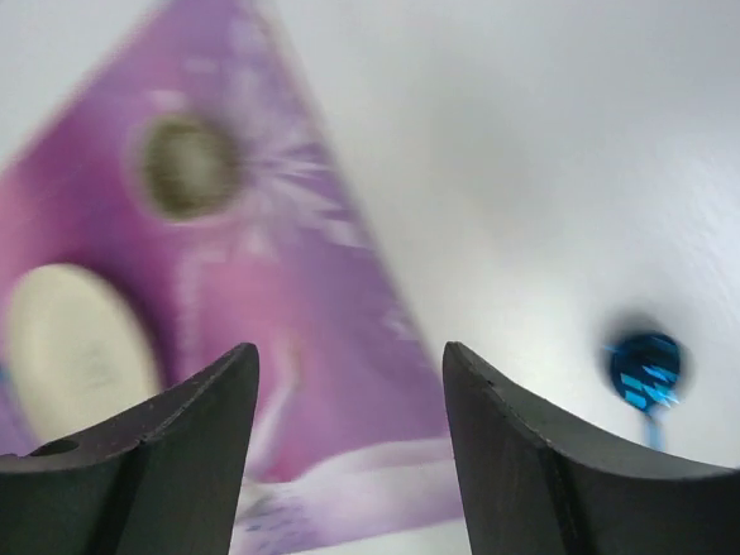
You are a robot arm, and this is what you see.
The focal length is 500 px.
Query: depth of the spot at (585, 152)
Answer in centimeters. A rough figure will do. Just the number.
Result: 26
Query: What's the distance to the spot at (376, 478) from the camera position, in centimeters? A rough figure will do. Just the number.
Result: 35
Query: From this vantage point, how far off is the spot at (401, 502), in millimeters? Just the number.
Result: 341
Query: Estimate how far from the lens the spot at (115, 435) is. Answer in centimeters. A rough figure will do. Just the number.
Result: 8
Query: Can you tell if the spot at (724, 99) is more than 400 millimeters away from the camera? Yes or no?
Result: No.
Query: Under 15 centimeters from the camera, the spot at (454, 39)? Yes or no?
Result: No.
